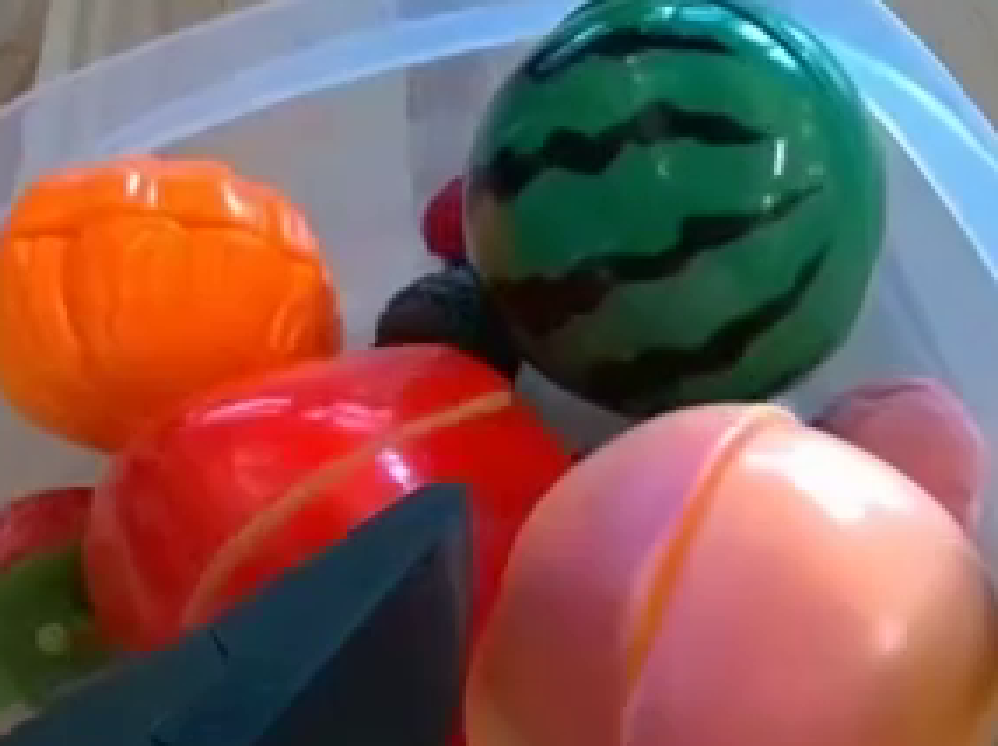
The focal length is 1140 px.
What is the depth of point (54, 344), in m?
0.154
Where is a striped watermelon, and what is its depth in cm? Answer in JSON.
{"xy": [677, 159], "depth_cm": 13.5}
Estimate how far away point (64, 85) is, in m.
0.251
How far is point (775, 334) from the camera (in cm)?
14.0
